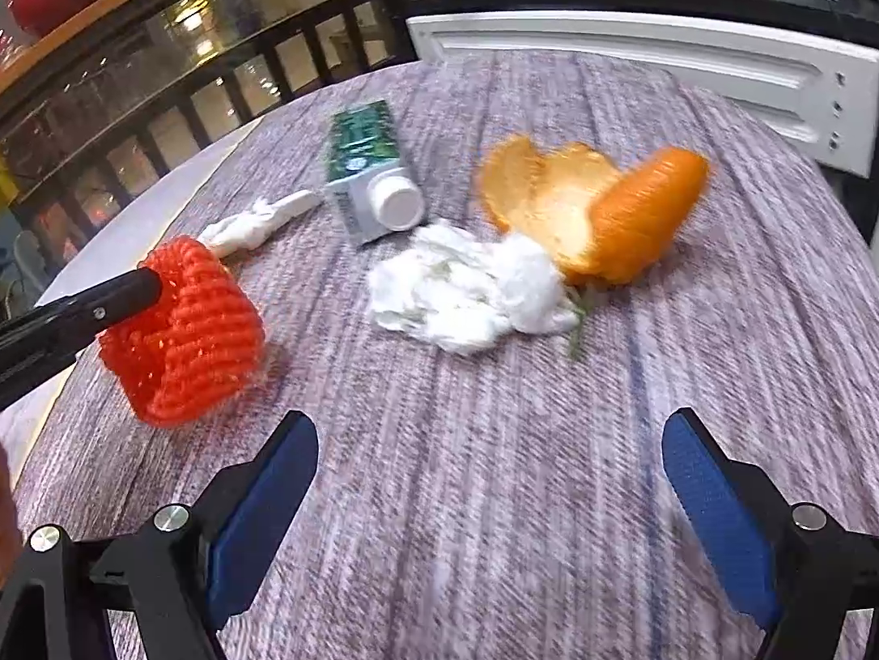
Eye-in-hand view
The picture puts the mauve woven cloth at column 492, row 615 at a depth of 5.2 in.
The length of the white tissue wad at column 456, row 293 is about 3.7 in.
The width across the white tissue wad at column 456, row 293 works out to 1.9 in.
